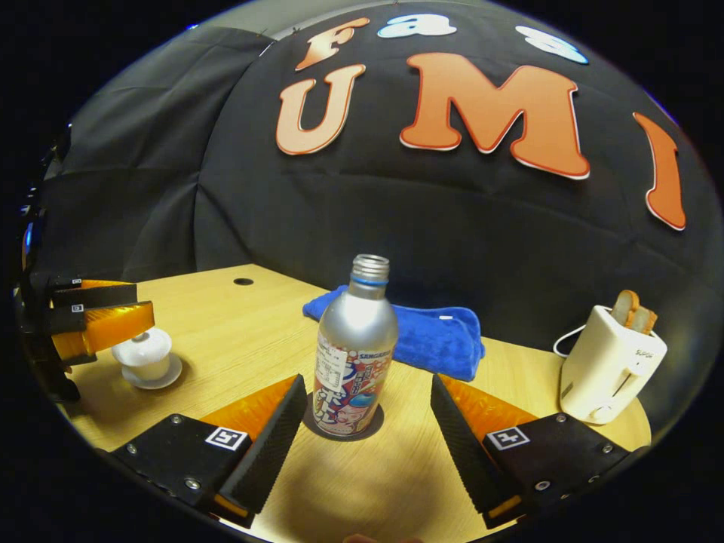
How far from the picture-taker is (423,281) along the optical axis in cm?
47.3

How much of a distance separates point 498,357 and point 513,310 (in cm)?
10.6

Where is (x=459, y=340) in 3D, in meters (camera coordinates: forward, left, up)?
(0.387, -0.172, -0.137)

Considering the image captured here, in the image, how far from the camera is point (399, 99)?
36.3cm

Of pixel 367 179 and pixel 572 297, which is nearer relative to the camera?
pixel 572 297

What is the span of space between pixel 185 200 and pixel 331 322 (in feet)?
2.98

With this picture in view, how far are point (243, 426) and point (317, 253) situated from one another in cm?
52.6

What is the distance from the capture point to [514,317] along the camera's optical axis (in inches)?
15.75

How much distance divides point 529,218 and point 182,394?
22.16 inches

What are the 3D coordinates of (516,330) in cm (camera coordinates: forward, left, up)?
(40.8, -31.2, -13.4)

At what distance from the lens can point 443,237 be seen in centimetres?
42.1

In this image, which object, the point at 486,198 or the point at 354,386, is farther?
the point at 486,198

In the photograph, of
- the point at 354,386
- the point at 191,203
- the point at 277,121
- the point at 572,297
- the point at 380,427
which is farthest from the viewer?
the point at 191,203

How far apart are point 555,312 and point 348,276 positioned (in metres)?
0.46

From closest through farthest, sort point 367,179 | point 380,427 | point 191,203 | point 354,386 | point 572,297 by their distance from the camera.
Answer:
point 354,386 → point 380,427 → point 572,297 → point 367,179 → point 191,203

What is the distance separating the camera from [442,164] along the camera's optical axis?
371mm

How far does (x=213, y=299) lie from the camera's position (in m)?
0.46

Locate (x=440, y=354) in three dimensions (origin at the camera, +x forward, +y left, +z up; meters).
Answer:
(0.351, -0.123, -0.148)

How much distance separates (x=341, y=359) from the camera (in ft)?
0.51

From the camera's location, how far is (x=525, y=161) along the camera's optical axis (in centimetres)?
28.5

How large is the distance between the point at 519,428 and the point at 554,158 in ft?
1.35

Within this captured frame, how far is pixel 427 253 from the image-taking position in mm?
448

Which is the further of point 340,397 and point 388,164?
point 388,164
